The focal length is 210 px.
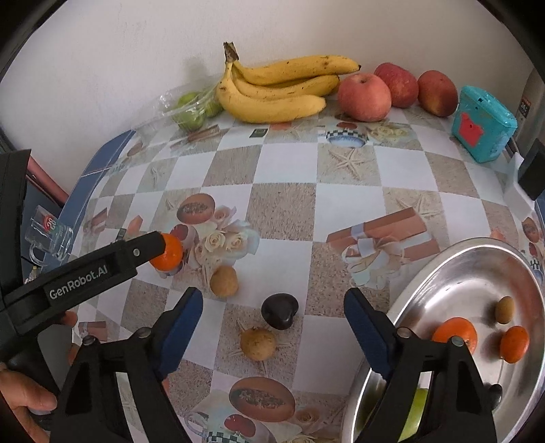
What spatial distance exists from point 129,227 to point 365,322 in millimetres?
295

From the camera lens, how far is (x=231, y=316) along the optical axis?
0.534 feet

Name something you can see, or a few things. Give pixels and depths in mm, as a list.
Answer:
- dark fruit (280, 310): 139 mm
- patterned worktop (283, 204): 197 mm

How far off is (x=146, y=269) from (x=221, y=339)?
0.122m

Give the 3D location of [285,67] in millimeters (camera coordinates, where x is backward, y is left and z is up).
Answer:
(-234, -20, 245)

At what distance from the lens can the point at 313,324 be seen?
0.477 ft

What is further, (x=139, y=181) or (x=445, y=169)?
(x=139, y=181)

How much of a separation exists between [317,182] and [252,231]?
0.080 meters

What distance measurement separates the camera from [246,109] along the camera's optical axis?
254 millimetres

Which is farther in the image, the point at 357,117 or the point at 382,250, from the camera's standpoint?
the point at 357,117

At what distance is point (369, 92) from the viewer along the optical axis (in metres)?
0.187

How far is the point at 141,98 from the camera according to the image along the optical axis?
36.8 centimetres

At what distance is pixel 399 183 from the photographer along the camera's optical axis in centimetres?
17.7

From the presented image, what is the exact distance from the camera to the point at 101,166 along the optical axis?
1.313ft

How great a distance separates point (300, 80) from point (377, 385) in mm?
376

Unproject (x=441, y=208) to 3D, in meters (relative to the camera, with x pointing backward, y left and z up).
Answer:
(-0.154, -0.166, 0.025)

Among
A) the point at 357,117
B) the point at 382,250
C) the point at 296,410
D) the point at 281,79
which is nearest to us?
the point at 296,410

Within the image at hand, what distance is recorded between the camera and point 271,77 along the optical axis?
25.0 centimetres
